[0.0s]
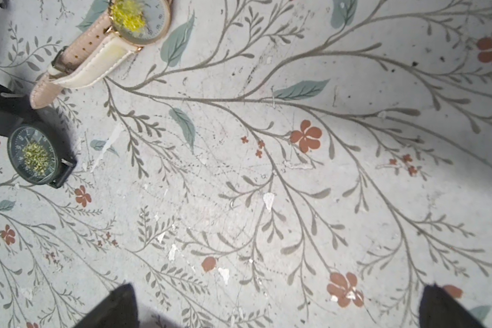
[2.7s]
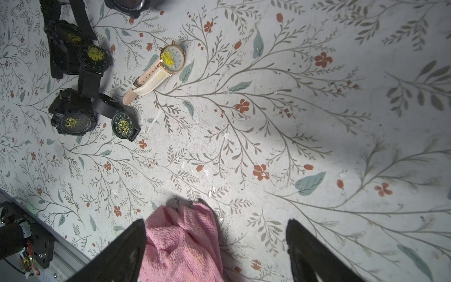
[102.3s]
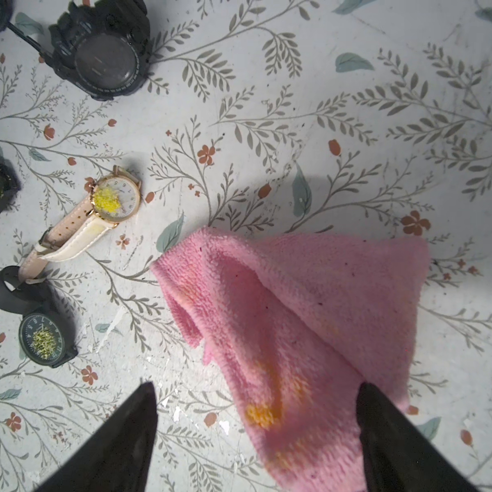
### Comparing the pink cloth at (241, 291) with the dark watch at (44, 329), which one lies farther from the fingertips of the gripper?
The dark watch

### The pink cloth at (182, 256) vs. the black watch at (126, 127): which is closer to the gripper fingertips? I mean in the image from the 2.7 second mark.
The pink cloth

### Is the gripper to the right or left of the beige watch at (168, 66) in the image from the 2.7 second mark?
Right

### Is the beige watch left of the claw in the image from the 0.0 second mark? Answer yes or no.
Yes

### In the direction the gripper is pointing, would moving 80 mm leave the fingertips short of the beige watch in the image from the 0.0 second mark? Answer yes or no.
Yes

